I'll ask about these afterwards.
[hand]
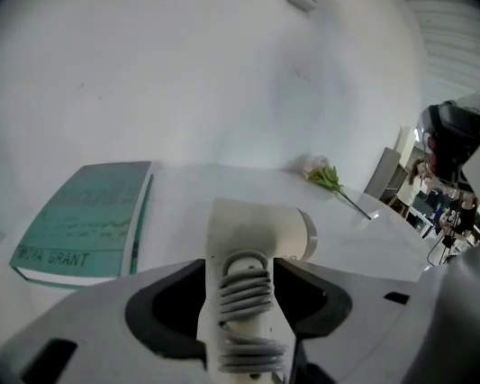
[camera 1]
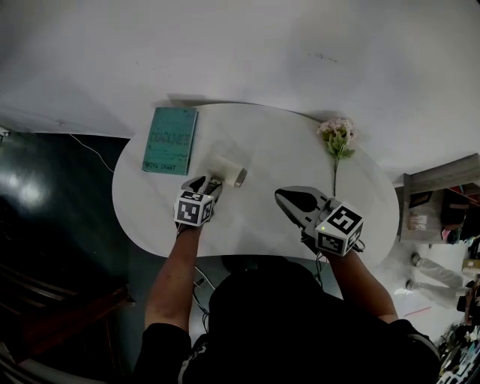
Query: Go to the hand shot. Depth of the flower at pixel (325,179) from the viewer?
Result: approx. 427 millimetres
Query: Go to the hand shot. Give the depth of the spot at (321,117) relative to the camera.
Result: approx. 422 millimetres
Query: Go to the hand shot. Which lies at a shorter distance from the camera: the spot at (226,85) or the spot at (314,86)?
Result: the spot at (226,85)
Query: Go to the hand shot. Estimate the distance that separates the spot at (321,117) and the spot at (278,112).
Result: approx. 197 millimetres
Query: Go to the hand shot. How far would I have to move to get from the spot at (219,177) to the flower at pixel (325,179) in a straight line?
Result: approx. 361 millimetres
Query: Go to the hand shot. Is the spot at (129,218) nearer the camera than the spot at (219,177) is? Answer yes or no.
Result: yes
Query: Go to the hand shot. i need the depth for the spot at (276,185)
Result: approx. 368 millimetres
